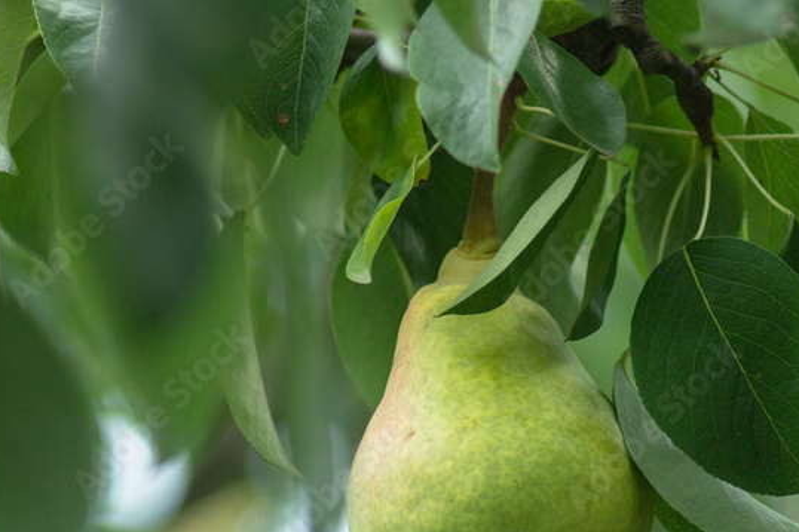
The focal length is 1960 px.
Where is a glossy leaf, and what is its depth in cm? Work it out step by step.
Location: (735, 366)
Edges: (685, 247), (792, 491)
Apparent size = √((792 − 685)² + (491 − 247)²) = 266 px
True size ≈ 6.1 cm
Distance from the camera = focal length × true size / apparent size = 1960 × 6.1 / 266 = 44.9 cm
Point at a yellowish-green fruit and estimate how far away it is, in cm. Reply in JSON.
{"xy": [493, 476], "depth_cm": 44.8}
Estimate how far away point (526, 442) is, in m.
0.455
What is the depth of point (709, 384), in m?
0.448
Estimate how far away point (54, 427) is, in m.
0.304
